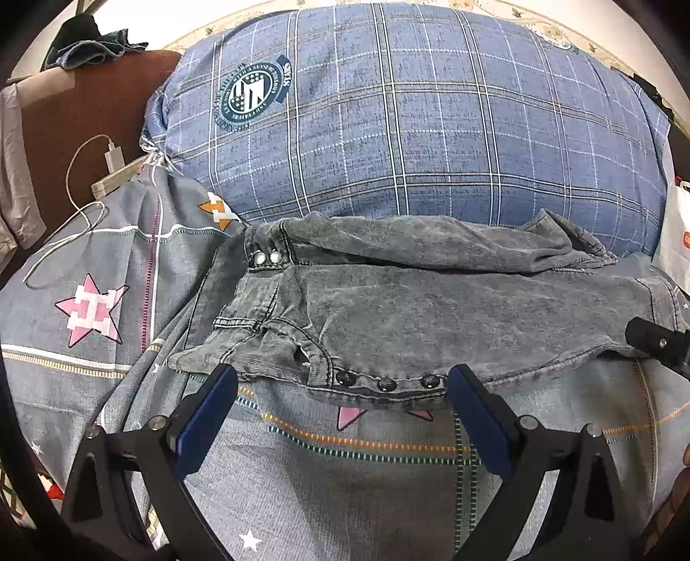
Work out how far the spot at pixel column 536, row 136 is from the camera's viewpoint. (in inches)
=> 11.4 in
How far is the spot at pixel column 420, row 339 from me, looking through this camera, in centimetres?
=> 21.0 cm
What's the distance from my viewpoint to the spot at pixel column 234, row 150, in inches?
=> 14.9 in
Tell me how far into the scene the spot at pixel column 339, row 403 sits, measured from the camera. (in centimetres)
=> 17.4 cm
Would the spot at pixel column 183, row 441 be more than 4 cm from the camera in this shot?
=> yes
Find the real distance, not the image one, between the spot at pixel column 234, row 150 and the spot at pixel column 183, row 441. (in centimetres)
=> 44.7 cm
